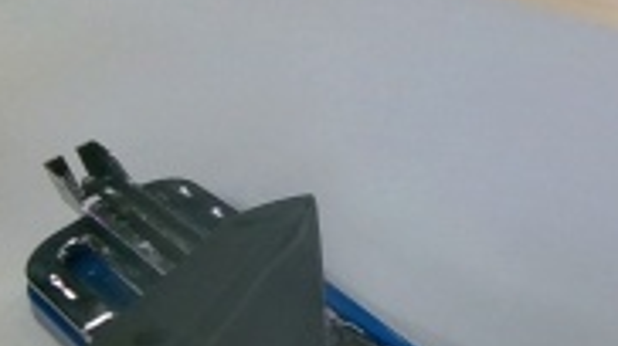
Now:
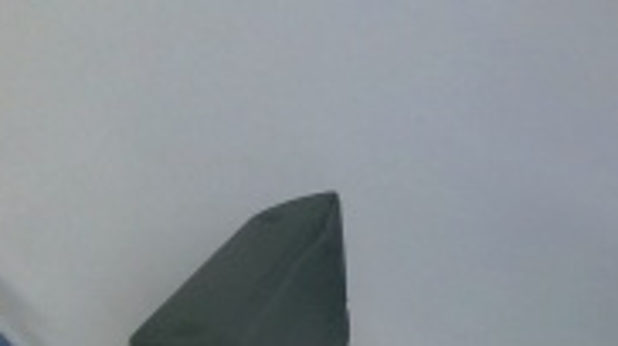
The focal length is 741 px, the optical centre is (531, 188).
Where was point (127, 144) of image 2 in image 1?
[349, 142]
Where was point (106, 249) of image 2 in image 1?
[341, 201]
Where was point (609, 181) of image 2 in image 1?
out of view
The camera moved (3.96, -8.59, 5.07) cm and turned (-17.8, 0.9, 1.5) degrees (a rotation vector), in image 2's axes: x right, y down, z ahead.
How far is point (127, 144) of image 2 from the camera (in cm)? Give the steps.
In image 1: (349, 142)
Lens distortion: small
Corrected for the turn = (349, 142) rotated by (17.8, -0.9, -1.5) degrees = (319, -97)
Parallax in y = -97 − 144 = -241 px
Pixels from centre = -97 − 188 = -285 px
Depth = (focal length × move down − pixels from centre × move ahead) / parallax = (741 × (-8.59) − (-285) × 5.07) / (-241) = (-6365.19 − (-1444.95)) / (-241) = -4920.24 / (-241) = 20.4 cm
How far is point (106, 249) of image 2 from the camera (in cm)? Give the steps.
In image 1: (341, 201)
Lens distortion: small
Corrected for the turn = (341, 201) rotated by (17.8, -0.9, -1.5) degrees = (317, -31)
Parallax in y = -31 − 249 = -280 px
Pixels from centre = -31 − 188 = -219 px
Depth = (focal length × move down − pixels from centre × move ahead) / parallax = (741 × (-8.59) − (-219) × 5.07) / (-280) = (-6365.19 − (-1110.33)) / (-280) = -5254.86 / (-280) = 18.8 cm
